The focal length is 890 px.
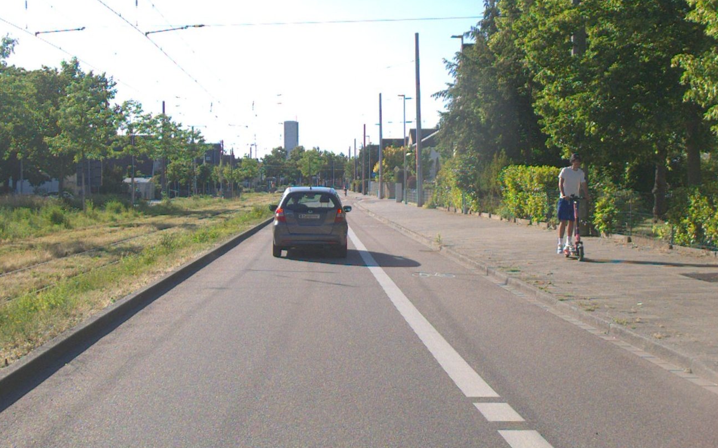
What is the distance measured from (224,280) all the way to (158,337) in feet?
17.2

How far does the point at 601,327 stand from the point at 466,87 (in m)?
30.9

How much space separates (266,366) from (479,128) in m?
32.1

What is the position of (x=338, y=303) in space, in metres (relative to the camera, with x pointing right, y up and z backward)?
(-0.27, -0.98, -11.63)

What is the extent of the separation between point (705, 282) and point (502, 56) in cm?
2839

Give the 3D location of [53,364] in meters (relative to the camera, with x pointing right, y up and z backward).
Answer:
(-2.55, -1.12, -7.41)

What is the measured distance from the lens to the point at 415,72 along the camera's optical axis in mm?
64482

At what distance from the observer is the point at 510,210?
35.2m

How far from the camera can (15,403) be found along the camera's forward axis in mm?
6175

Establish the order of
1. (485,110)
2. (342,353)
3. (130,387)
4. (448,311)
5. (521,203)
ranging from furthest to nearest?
(485,110) → (521,203) → (448,311) → (342,353) → (130,387)

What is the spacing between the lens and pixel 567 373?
7.44m

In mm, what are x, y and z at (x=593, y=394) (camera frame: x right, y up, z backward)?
(1731, -1203, -6739)

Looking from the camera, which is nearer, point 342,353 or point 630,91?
point 342,353

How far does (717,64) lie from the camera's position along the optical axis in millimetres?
12998

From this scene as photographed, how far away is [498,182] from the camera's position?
1435 inches

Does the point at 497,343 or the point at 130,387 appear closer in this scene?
the point at 130,387

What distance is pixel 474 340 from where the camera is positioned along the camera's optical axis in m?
9.05

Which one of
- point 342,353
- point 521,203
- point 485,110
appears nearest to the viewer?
point 342,353

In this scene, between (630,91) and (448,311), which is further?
(630,91)

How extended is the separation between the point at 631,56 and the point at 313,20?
8988 mm

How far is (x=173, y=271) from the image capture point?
1418cm

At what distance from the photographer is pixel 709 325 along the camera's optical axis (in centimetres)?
923

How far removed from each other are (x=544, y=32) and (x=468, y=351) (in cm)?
1278
